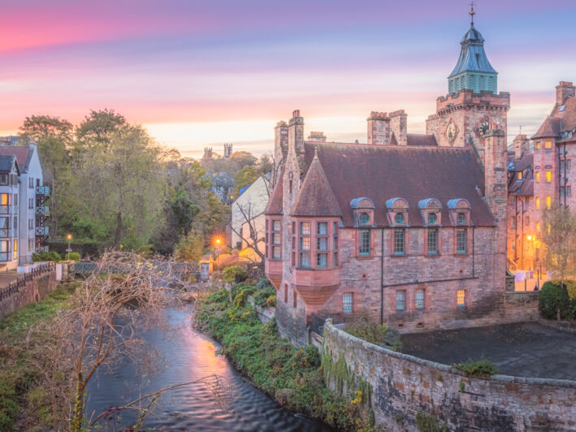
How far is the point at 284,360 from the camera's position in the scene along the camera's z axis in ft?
87.6

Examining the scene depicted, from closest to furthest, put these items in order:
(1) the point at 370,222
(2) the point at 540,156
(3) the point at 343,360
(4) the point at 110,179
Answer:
(3) the point at 343,360, (1) the point at 370,222, (2) the point at 540,156, (4) the point at 110,179

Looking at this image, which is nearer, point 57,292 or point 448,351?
point 448,351

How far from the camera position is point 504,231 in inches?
1193

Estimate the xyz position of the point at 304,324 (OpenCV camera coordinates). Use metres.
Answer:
(0.77, 4.99, 27.37)

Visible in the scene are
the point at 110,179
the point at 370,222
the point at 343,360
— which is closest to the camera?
the point at 343,360

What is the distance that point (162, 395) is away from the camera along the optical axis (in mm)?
25460

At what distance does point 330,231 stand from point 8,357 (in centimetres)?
1572

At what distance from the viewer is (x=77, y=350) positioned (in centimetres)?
1756

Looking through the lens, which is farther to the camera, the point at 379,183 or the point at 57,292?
the point at 57,292

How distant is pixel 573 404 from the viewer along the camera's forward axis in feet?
50.3

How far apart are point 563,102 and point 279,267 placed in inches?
1265

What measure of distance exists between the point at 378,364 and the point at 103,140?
202ft

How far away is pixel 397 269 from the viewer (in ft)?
93.8

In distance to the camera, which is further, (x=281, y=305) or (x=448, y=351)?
(x=281, y=305)

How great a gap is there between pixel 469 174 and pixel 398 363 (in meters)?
15.8

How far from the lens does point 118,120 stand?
76.4 metres

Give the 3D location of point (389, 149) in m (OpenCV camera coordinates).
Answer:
(5.50, -3.58, 31.80)

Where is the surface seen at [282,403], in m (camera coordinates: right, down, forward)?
(-0.21, 7.58, 24.16)

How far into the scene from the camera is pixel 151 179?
61129 mm

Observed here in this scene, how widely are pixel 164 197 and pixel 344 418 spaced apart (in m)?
43.9

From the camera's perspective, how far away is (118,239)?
2361 inches

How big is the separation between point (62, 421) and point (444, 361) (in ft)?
46.7
